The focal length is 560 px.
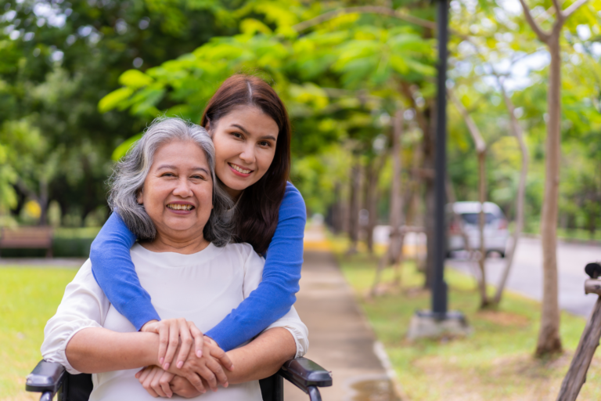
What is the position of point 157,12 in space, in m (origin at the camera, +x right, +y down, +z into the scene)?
(-2.24, -2.93, 8.75)

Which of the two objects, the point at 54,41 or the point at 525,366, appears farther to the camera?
the point at 54,41

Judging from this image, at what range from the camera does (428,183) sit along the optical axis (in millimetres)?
9539

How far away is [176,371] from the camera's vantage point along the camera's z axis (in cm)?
179

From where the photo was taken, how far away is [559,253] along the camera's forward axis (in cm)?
1300

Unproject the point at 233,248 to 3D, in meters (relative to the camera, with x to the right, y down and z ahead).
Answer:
(-0.27, 0.19, 2.25)

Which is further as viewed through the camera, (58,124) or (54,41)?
(58,124)

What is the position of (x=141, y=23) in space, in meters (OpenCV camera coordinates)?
(-2.67, -2.96, 9.38)

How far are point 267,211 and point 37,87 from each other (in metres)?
6.30

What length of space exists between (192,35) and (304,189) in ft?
76.7

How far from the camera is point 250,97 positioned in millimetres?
2186

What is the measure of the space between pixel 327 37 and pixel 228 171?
13.4 ft

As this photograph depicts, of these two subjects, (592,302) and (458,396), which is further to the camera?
(592,302)

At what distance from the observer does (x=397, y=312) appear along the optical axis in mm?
8234

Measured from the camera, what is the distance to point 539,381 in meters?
4.38

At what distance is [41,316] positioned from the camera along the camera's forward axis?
349 cm

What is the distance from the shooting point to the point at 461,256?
18578 mm

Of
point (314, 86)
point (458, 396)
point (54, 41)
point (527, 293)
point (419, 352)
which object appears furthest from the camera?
point (527, 293)

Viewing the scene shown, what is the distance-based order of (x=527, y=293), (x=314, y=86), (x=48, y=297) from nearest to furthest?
(x=48, y=297) < (x=314, y=86) < (x=527, y=293)

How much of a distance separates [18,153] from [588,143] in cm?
874

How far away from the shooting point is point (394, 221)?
1153cm

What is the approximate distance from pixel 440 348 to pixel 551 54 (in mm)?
3024

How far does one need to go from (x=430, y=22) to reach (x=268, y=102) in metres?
5.50
